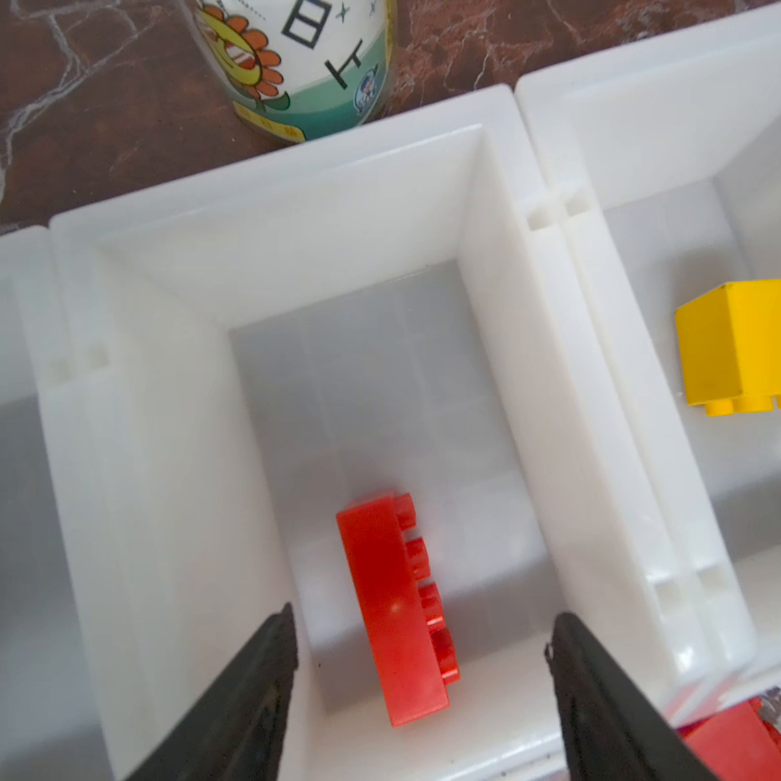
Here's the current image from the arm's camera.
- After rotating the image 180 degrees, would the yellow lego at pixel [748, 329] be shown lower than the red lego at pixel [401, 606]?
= yes
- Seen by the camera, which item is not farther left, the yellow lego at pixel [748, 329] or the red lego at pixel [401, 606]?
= the yellow lego
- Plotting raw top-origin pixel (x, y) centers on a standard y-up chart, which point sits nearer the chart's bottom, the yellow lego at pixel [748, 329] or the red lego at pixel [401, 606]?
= the yellow lego
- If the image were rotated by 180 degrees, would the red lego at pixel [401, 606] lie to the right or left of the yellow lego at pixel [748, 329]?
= right
